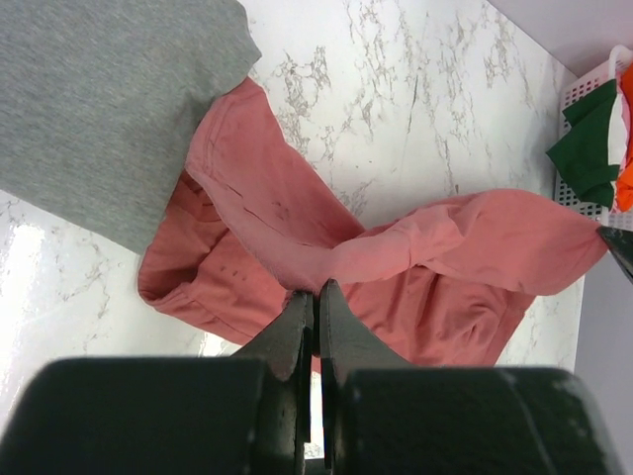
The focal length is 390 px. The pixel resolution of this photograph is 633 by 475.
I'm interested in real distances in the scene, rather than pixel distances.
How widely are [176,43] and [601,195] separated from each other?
2.052ft

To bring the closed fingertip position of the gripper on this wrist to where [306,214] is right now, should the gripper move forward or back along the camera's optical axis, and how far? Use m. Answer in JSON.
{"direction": "forward", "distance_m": 0.237}

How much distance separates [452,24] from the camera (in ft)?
1.90

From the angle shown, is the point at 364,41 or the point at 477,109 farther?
the point at 477,109

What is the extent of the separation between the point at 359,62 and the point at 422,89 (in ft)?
0.36

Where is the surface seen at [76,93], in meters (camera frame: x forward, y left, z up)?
(0.291, 0.186, 0.110)

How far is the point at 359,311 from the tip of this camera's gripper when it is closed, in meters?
0.34

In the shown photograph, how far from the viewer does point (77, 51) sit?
29.3cm

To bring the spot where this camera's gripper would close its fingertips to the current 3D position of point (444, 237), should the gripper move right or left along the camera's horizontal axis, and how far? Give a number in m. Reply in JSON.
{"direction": "right", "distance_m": 0.141}

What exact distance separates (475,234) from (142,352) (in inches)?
15.56

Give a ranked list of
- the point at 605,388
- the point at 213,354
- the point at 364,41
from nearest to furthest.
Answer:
the point at 213,354
the point at 364,41
the point at 605,388

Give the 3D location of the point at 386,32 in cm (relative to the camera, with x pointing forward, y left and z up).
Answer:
(51.4, -8.5, 27.6)

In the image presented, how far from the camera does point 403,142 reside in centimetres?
52.8

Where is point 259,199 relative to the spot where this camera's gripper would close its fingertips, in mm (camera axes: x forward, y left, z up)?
(194, 54, 54)

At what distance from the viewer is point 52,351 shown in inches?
12.91

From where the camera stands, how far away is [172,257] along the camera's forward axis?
1.203ft

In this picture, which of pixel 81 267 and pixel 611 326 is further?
pixel 611 326

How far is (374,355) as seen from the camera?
0.08 m

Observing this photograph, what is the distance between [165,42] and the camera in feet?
1.06

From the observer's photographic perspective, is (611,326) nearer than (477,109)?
No

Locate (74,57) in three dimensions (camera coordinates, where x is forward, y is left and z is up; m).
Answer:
(0.292, 0.188, 0.138)

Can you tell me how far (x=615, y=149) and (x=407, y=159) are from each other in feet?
1.13

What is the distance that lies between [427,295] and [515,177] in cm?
28.8

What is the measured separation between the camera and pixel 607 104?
0.60 metres

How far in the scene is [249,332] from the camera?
1.365 ft

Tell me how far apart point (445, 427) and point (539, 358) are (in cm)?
79.3

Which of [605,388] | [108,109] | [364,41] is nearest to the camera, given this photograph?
[108,109]
